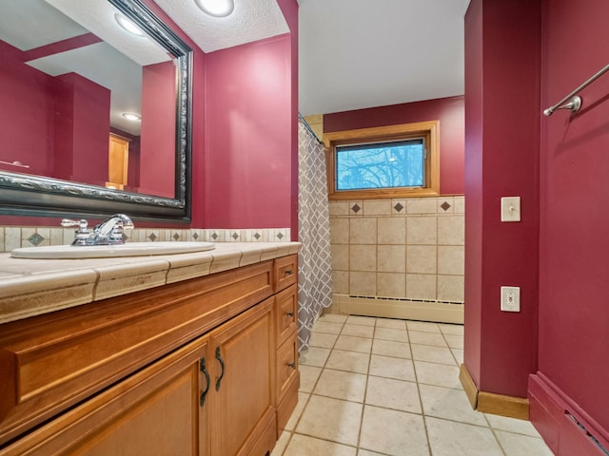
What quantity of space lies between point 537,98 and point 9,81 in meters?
2.03

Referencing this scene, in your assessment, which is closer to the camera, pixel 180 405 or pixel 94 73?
pixel 180 405

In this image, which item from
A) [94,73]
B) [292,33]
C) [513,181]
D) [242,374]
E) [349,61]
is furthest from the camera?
[349,61]

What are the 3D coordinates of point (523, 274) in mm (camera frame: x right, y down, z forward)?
(1030, 217, 1191)

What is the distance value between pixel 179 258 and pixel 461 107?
283 centimetres

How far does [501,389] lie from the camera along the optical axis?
123cm

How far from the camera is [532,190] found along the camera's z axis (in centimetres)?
118

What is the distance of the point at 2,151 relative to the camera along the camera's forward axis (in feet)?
2.47

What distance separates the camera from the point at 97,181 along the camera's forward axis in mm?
983

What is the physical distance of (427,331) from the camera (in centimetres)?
223

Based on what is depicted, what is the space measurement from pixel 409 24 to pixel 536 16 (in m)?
0.68

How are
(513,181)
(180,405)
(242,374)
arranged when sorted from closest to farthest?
(180,405), (242,374), (513,181)

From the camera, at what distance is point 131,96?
1.13 m

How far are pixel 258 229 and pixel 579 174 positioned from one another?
1.38 meters

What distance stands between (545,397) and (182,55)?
7.79 feet

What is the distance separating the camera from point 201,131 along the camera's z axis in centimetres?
149

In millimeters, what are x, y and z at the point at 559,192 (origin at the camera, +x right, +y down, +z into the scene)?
(1055, -148, 1052)

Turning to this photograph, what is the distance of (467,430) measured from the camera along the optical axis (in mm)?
1134

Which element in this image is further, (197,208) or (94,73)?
(197,208)

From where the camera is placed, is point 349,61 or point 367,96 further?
point 367,96

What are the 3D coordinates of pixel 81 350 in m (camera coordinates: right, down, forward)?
(-0.34, 0.19, 0.39)

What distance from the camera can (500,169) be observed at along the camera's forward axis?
47.7 inches

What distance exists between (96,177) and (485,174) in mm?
1701
